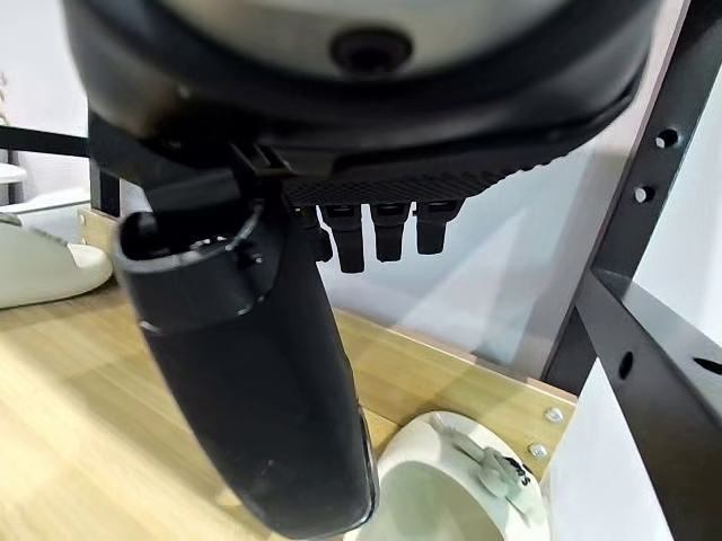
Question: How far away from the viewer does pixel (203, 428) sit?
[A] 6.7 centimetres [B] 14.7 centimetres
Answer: A

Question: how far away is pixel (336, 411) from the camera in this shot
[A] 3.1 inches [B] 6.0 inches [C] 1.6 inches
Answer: A

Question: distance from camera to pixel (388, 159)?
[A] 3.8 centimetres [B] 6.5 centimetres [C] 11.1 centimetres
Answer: B

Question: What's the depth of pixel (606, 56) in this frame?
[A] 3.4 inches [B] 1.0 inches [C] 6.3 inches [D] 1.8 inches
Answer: D

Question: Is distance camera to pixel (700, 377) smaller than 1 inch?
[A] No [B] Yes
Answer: A

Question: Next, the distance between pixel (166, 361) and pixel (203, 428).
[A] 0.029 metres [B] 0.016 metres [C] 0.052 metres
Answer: B

